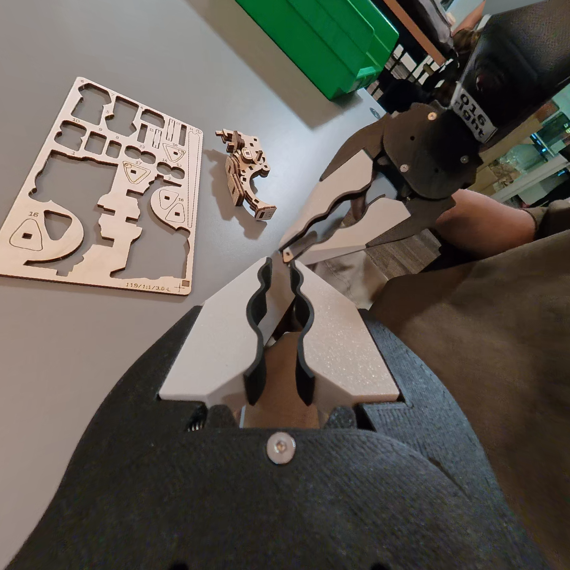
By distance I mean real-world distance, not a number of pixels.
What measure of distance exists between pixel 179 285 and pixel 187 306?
0.015 meters

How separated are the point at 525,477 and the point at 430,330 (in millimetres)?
123

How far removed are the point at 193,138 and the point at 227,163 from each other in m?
0.040

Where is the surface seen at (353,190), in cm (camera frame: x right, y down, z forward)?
(5.4, -7.5, 18.9)

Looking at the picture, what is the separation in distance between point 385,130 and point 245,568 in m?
0.231

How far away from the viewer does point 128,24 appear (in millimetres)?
236

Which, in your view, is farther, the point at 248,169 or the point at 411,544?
the point at 248,169

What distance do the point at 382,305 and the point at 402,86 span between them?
6.618ft

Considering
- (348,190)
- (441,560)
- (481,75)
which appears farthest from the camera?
(348,190)

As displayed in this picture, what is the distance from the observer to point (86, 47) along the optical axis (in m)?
0.197

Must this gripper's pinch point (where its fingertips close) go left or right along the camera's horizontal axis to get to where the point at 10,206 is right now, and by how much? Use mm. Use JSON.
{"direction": "left", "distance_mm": 145}

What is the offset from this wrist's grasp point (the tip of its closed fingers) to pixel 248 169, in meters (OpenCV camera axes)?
(-0.032, -0.088, 0.059)

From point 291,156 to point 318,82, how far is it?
232mm

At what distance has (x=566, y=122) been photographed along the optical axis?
4.027 meters

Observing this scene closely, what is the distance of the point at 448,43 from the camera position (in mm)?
1195

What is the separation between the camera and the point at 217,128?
0.238m

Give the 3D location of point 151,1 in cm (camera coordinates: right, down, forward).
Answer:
(-15.1, -32.1, 27.1)

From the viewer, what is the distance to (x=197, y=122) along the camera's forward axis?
0.228 m

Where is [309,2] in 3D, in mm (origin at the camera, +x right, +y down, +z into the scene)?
(36, -411, 348)

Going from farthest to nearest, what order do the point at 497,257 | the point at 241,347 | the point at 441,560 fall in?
the point at 497,257, the point at 241,347, the point at 441,560

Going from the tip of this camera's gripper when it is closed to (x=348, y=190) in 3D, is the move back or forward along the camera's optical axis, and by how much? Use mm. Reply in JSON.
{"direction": "forward", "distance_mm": 36}

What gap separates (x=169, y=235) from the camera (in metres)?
0.166

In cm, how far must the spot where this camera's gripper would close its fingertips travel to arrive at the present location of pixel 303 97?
35.4

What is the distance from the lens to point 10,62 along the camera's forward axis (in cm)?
15.9

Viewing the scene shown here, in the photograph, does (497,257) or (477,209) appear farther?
(477,209)

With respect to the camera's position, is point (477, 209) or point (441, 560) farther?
point (477, 209)

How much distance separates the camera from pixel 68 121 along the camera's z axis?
0.525ft
